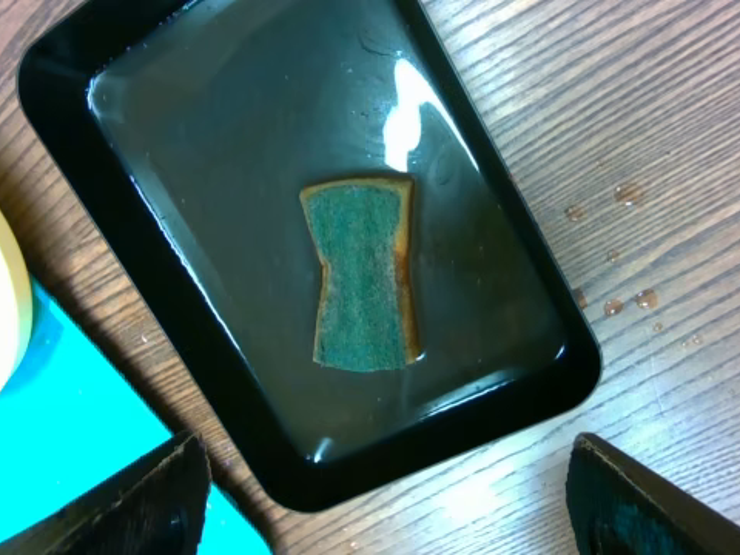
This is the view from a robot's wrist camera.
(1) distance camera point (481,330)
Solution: It's roughly 266 mm from the lens.
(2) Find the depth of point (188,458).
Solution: Maybe 88 mm.
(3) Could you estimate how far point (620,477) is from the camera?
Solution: 73 mm or so.
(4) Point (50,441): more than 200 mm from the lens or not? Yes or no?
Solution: Yes.
